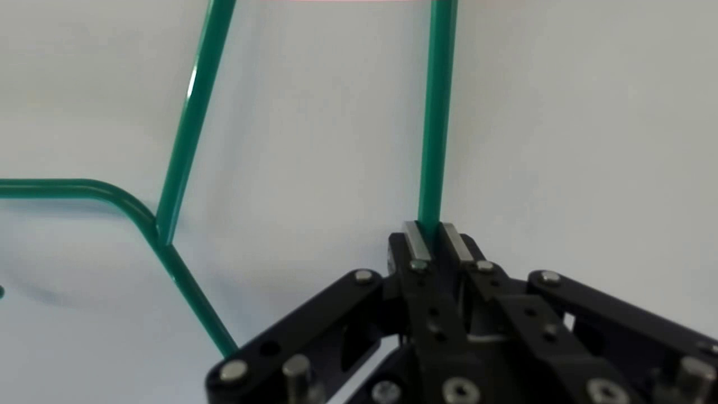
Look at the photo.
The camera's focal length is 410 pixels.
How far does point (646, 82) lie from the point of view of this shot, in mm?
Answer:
163
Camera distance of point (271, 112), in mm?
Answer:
176
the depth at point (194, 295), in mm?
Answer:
203
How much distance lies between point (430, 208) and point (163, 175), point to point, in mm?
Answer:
123
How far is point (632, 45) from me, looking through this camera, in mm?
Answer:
158
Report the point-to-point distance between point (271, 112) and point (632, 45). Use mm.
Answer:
145
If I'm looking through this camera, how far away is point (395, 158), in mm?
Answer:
181
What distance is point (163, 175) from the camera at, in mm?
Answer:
191
